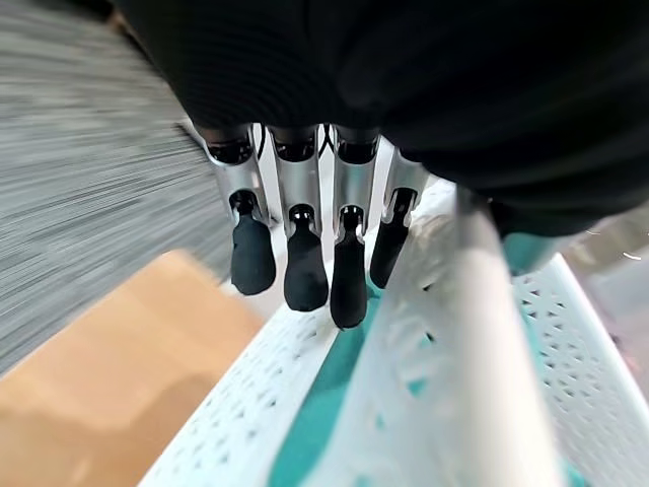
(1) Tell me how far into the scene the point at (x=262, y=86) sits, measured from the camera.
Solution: Close to 0.065 meters.
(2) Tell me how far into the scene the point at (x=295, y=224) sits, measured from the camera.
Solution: Close to 0.126 meters.
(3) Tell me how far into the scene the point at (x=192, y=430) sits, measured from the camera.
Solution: Close to 0.167 meters.
